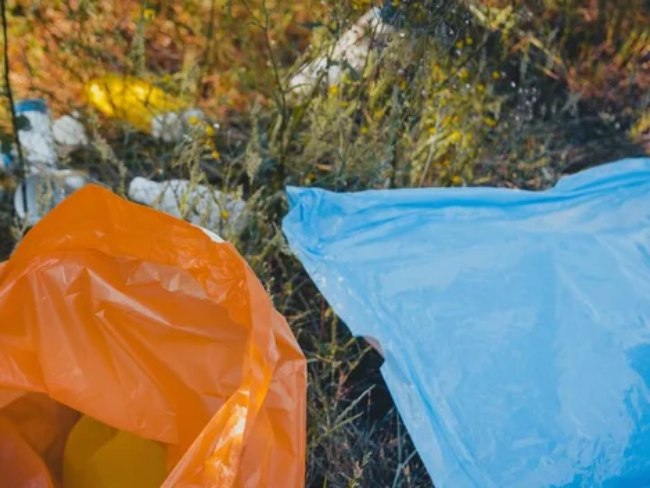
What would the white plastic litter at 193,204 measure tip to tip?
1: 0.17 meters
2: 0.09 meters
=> 1
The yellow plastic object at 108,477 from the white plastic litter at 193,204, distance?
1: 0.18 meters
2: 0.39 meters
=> 2
